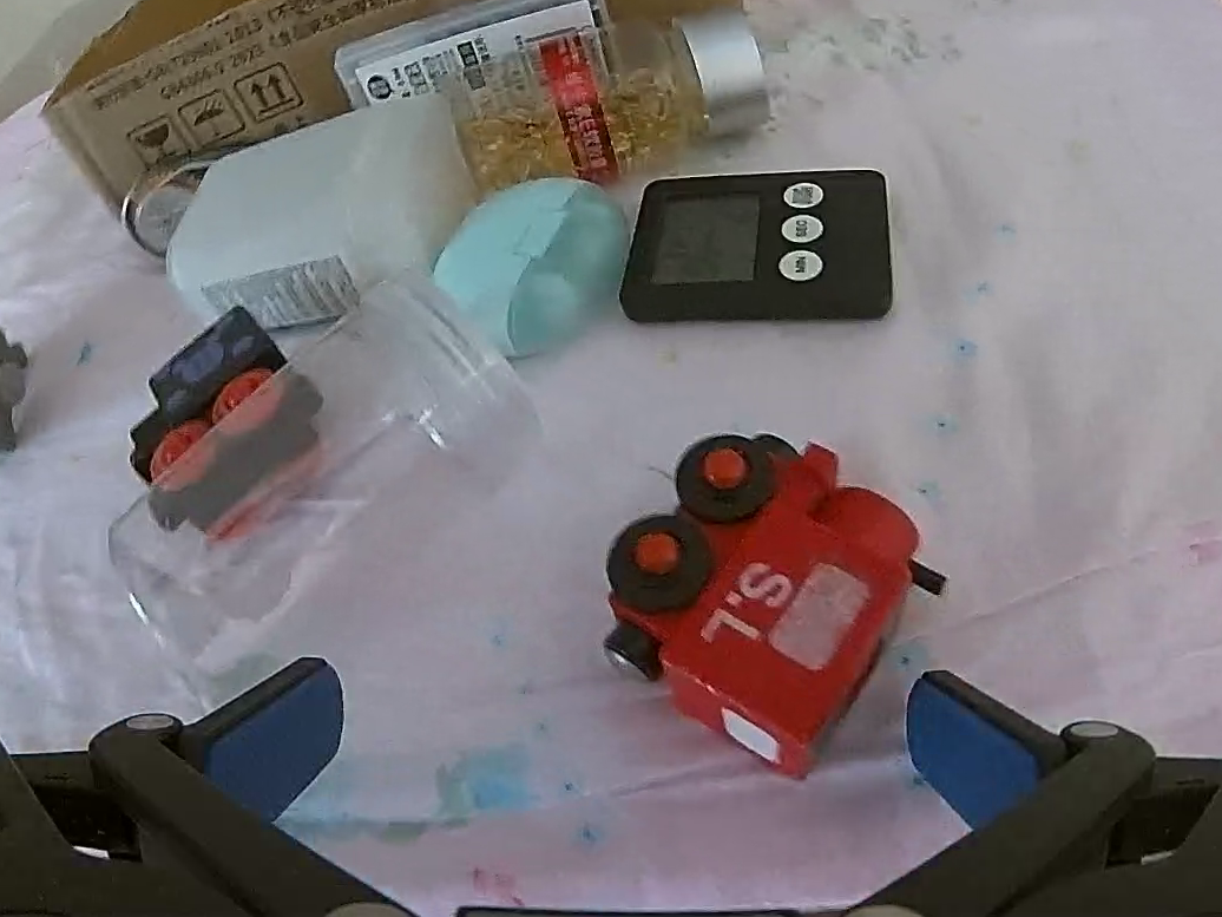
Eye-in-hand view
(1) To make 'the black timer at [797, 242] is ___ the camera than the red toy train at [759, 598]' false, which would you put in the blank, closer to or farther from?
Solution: Closer to
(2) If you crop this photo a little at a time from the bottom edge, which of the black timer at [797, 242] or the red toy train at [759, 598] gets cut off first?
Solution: The red toy train
